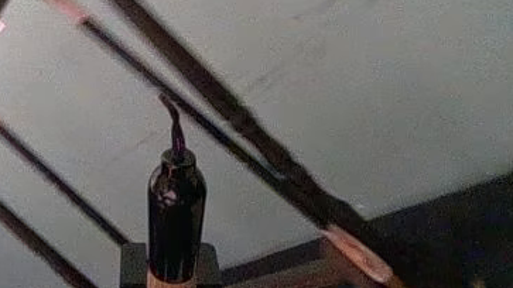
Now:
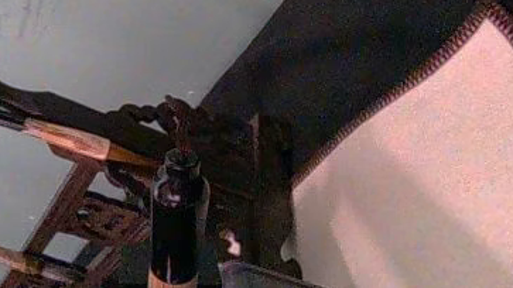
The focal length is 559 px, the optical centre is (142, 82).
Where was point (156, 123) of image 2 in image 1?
[404, 256]
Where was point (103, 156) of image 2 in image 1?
[381, 280]
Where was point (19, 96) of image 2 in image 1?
[325, 198]
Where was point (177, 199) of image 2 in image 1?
on the gripper
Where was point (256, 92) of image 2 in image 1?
[459, 246]
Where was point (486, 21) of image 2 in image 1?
out of view
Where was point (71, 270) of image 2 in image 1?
out of view
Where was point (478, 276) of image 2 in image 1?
out of view
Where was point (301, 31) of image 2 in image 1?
out of view
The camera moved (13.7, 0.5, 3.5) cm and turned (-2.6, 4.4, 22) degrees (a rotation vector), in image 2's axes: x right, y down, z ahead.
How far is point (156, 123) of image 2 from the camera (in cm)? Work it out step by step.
In image 1: (404, 256)
Lens distortion: small
Corrected for the turn = (404, 256) rotated by (2.6, -4.4, -22) degrees = (391, 126)
Disparity in x = 391 - 156 = 235 px
Pixels from centre = 391 - 142 = 249 px
Depth = (focal length * move right - pixels from centre * move ahead) / disparity = (559 * 13.7 - 249 * 3.5) / 235 = (7658.3 - 871.5) / 235 = 6786.8 / 235 = 28.9 cm
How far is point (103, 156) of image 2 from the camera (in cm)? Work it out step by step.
In image 1: (381, 280)
Lens distortion: small
Corrected for the turn = (381, 280) rotated by (2.6, -4.4, -22) degrees = (379, 156)
Disparity in x = 379 - 103 = 276 px
Pixels from centre = 379 - 142 = 237 px
Depth = (focal length * move right - pixels from centre * move ahead) / disparity = (559 * 13.7 - 237 * 3.5) / 276 = (7658.3 - 829.5) / 276 = 6828.8 / 276 = 24.7 cm
